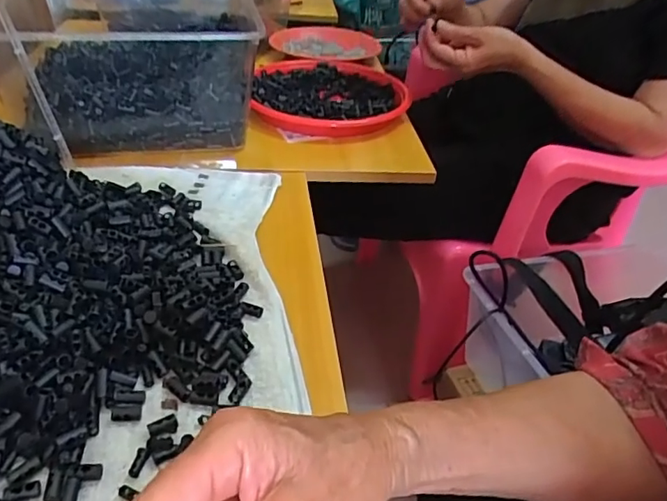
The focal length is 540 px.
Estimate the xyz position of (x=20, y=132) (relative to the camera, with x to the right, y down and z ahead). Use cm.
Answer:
(-26.9, -10.1, 45.2)

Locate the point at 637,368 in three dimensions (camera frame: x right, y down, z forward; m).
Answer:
(0.194, 0.075, 0.360)

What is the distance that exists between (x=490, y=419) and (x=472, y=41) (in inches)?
21.49

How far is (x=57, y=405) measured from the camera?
32.9cm

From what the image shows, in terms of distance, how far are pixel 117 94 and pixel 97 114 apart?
0.112 ft

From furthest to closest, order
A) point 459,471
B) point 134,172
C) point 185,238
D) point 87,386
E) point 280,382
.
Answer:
point 134,172 → point 185,238 → point 280,382 → point 87,386 → point 459,471

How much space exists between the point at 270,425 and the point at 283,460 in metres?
0.01

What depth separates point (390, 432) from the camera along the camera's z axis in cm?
26.7

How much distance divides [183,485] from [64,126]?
1.602ft

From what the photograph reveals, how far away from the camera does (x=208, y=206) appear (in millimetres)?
545

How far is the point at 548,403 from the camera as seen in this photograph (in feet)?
1.08

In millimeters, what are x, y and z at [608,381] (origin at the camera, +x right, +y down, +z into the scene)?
(173, 82, 355)

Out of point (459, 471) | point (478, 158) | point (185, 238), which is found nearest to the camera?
point (459, 471)

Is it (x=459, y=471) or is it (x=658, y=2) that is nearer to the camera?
(x=459, y=471)

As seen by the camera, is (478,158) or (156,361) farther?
(478,158)

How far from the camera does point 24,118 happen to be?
58.7 cm

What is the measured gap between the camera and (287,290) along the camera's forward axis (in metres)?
0.68

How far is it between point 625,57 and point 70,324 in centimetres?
74.8

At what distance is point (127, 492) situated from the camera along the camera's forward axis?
309 mm

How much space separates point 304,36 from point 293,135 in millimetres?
399

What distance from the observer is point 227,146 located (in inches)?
25.14

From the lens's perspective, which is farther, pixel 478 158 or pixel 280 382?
pixel 478 158

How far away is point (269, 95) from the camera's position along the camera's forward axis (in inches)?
28.37
